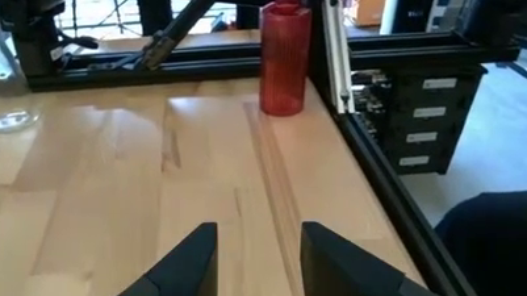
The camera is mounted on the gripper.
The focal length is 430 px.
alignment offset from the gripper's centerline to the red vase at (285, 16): 6 cm right, then 5 cm up
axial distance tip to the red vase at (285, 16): 36 cm
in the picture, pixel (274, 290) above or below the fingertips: below
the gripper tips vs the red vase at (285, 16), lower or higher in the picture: lower
